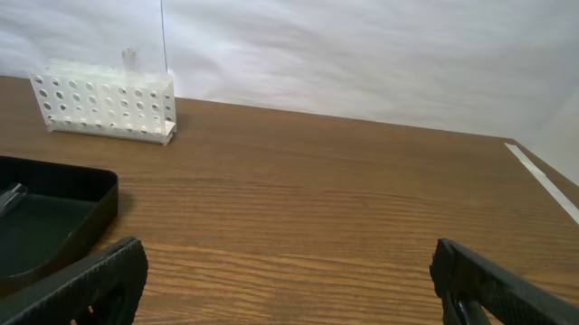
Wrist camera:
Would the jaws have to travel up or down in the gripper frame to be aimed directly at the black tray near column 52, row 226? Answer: down
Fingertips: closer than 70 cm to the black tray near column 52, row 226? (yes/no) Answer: yes
